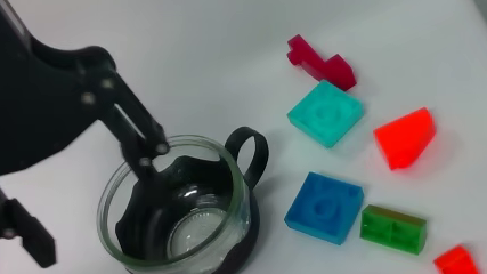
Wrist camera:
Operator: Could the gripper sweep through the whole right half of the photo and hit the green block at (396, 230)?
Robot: yes
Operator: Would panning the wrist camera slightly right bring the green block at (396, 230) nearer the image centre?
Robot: yes
